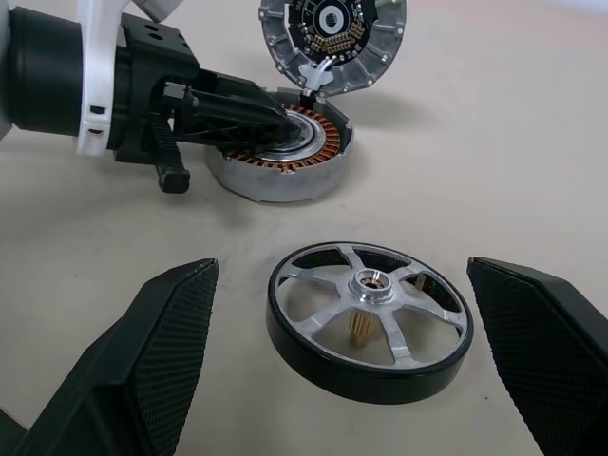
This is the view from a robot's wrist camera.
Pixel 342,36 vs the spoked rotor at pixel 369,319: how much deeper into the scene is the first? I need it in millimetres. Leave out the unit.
78
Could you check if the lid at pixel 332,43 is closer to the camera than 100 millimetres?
no
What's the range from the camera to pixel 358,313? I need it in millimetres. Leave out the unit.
147
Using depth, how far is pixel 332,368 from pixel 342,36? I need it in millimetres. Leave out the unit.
201
